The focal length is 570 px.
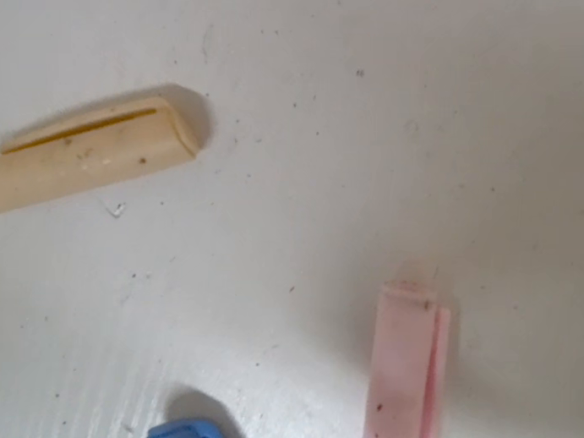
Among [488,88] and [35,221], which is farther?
[35,221]

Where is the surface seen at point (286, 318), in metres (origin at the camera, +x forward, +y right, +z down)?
(0.140, -0.001, 0.023)

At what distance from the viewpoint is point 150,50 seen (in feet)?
0.480

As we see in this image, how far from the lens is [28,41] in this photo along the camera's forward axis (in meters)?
0.154

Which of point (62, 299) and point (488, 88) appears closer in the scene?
point (488, 88)

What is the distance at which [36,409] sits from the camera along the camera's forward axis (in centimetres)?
15.8

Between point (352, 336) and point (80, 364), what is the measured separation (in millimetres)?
73

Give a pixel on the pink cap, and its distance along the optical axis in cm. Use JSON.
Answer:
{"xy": [401, 416], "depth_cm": 13.4}

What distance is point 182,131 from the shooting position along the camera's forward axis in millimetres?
137

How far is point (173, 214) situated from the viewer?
0.480 ft

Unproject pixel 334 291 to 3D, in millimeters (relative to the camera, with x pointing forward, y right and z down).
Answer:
(137, 11, 17)

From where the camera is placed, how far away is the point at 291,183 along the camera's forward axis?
0.456ft

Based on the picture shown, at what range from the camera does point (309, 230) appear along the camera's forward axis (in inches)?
5.44

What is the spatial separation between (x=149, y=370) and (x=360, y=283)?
59 mm

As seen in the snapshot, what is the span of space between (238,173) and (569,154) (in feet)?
0.255

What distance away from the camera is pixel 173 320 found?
14.7 cm

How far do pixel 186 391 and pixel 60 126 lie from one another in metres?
0.070
